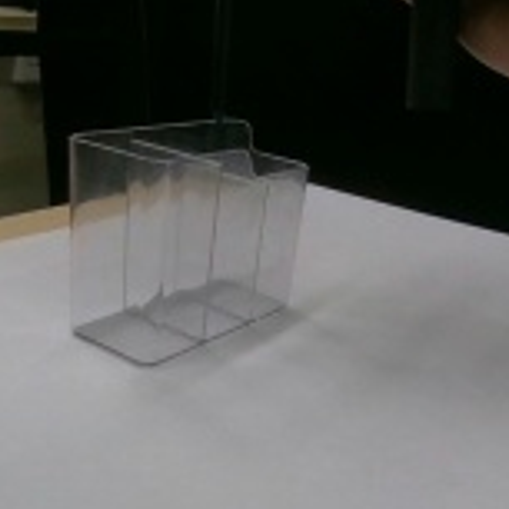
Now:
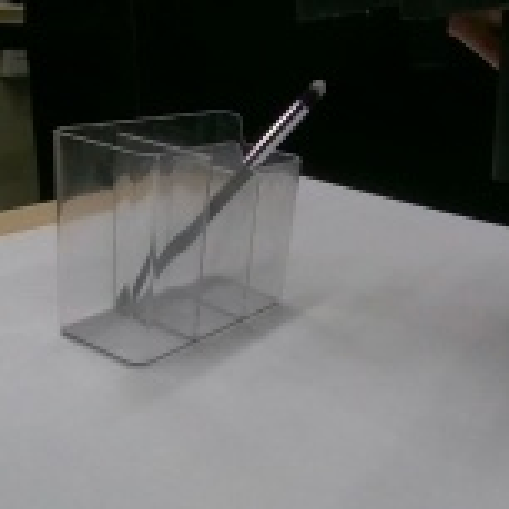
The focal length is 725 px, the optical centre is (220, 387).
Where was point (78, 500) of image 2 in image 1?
[89, 492]
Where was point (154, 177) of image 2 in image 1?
[166, 184]
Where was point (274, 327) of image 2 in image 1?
[280, 330]
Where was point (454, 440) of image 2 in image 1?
[452, 440]
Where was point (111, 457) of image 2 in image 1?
[121, 452]
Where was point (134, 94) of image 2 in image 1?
[144, 101]
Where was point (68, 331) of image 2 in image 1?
[79, 331]
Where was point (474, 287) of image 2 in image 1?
[475, 293]
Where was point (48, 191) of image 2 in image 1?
[60, 195]
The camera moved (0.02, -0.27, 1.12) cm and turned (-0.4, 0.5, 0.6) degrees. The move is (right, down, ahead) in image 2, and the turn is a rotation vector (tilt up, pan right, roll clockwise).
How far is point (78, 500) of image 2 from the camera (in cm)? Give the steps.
In image 1: (89, 492)
Lens distortion: small
Without the rotation = (89, 492) rotated by (0.4, -0.5, -0.6) degrees = (84, 488)
Parallax in y = 488 - 500 = -12 px
Pixels from centre = 488 - 387 = 101 px
Depth = (focal length * move down - pixels from centre * move ahead) / parallax = (725 * (-0.27) - 101 * 1.12) / (-12) = (-195.75 - 113.12) / (-12) = -308.87 / (-12) = 25.7 cm
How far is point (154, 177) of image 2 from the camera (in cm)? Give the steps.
In image 1: (166, 184)
Lens distortion: small
Without the rotation = (166, 184) rotated by (0.4, -0.5, -0.6) degrees = (157, 179)
Parallax in x = 157 - 154 = 3 px, too small to triangulate
Depth ~ 31.0 cm
